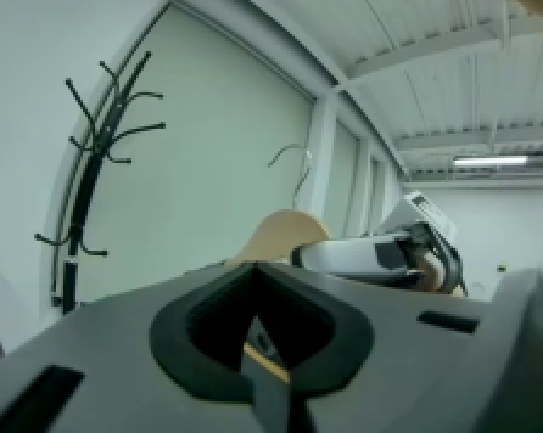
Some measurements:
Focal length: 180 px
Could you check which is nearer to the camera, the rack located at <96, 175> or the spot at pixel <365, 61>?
the rack located at <96, 175>
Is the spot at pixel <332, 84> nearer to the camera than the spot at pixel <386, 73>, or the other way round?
the spot at pixel <386, 73>
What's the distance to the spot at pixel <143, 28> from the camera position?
54.6 cm
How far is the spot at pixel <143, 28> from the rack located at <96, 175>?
95.6 cm
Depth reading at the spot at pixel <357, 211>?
214.9 cm
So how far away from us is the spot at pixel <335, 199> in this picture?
196.3 cm
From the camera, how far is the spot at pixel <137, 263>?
87.5 cm
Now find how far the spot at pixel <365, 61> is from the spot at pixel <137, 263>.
235.4 cm
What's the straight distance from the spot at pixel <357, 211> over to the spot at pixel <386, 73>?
151.4 cm
